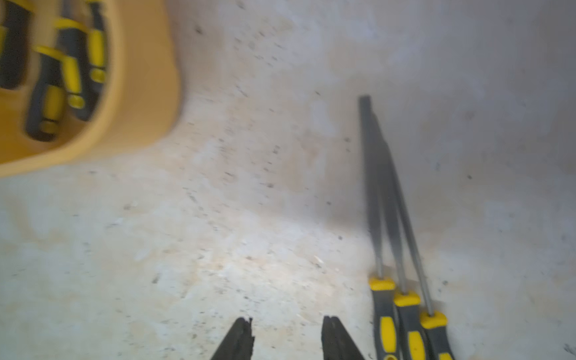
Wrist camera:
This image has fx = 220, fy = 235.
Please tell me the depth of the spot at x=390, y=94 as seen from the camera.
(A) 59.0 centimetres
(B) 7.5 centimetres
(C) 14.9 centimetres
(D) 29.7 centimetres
(C) 14.9 centimetres
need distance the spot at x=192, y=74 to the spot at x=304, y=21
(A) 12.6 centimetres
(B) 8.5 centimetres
(B) 8.5 centimetres
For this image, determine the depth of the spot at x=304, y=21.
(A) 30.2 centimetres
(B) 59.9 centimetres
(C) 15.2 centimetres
(C) 15.2 centimetres
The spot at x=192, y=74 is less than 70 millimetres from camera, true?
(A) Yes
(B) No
(B) No
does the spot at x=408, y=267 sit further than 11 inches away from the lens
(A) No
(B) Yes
(A) No
